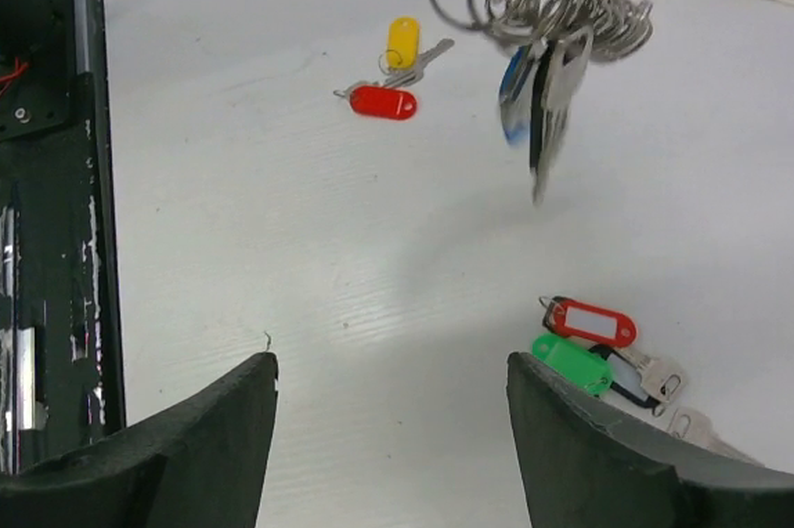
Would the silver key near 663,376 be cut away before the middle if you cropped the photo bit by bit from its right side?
yes
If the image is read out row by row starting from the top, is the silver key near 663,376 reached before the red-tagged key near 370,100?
no
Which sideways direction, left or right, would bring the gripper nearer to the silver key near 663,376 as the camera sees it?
right
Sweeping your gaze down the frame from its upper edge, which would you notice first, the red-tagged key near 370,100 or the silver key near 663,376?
the red-tagged key
